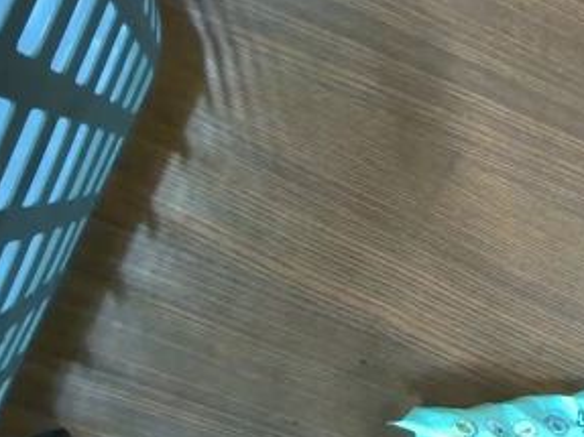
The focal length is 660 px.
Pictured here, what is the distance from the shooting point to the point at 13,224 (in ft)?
0.644

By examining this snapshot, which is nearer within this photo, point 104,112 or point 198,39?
point 104,112

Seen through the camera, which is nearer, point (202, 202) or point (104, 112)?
point (104, 112)

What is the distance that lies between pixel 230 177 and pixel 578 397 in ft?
0.693

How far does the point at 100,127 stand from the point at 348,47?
0.139 meters

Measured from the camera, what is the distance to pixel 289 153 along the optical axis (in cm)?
33.7

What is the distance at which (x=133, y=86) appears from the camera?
0.278m

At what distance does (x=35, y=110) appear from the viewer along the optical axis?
171mm

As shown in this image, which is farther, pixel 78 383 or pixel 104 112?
pixel 78 383

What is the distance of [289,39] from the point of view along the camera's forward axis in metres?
0.336

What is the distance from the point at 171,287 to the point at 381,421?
4.96 inches

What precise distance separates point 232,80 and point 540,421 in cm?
22.9

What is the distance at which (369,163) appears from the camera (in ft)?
1.103

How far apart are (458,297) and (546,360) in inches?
2.36

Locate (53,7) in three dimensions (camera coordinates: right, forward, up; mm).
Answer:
(-50, 154, 45)

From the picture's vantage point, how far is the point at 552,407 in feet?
1.049

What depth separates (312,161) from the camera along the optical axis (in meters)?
0.337

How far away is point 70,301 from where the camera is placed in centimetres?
34.2

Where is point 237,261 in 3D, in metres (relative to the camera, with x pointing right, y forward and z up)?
(-0.026, 0.339, -0.021)

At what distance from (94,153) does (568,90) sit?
0.763 ft

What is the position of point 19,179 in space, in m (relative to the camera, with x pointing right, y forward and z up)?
(-0.067, 0.183, 0.010)
